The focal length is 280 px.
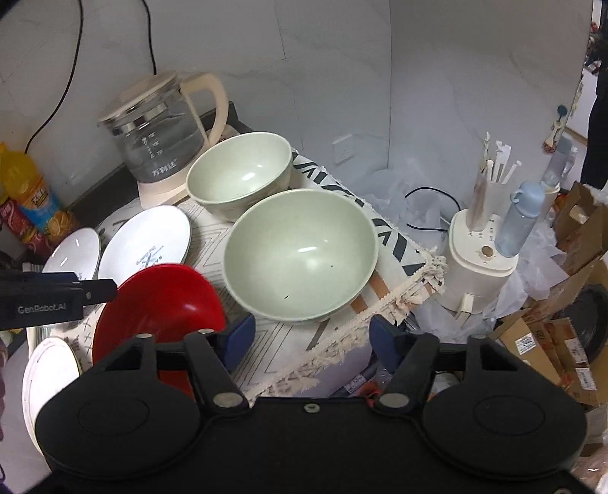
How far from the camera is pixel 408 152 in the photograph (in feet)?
3.263

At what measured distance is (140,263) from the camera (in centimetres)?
38.4

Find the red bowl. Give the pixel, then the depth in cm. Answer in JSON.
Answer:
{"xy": [160, 304], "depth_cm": 30.0}

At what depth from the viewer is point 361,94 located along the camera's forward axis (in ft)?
2.641

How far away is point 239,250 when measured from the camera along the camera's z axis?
30.1cm

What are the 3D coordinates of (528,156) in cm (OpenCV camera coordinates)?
(59.3, -25.7, 57.5)

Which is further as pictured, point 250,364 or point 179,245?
point 179,245

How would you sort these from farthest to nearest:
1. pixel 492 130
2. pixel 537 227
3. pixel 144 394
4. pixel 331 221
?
pixel 537 227 → pixel 492 130 → pixel 331 221 → pixel 144 394

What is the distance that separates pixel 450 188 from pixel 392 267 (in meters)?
0.756

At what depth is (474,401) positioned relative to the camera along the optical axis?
0.162 feet

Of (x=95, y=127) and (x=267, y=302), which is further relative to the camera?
(x=95, y=127)

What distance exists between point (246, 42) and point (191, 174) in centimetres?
37.9

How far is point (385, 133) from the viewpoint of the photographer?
100.3 cm

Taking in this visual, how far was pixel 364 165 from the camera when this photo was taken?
1.053 m

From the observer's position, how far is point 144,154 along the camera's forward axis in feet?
1.211

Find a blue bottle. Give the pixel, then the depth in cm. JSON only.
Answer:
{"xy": [521, 217], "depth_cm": 48.6}

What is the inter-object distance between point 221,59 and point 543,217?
1.155 meters

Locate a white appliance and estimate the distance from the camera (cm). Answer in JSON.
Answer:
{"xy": [479, 266], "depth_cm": 59.5}

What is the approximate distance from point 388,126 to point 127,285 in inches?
40.03

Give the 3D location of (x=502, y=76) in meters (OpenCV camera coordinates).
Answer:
(0.489, -0.446, 0.496)
